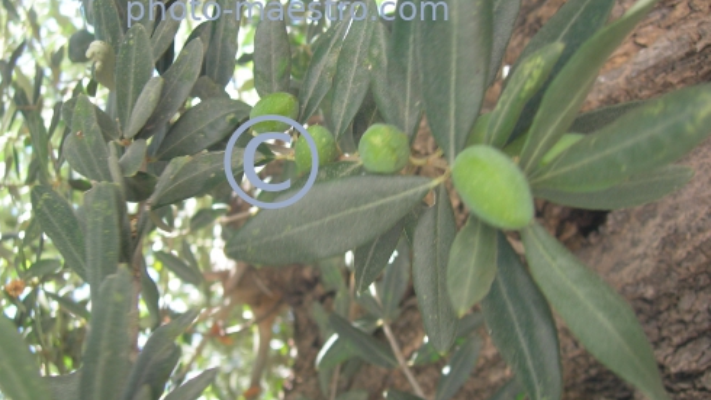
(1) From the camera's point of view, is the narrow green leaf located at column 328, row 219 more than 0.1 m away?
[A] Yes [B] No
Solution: A
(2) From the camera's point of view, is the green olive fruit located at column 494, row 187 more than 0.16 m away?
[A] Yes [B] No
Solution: A
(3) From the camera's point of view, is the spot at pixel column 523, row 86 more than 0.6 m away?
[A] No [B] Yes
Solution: A
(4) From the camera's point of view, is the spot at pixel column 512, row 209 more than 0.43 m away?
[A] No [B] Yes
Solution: A
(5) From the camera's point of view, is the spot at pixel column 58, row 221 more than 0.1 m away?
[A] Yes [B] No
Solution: A
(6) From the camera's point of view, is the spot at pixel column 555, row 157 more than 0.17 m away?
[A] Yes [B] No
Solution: A
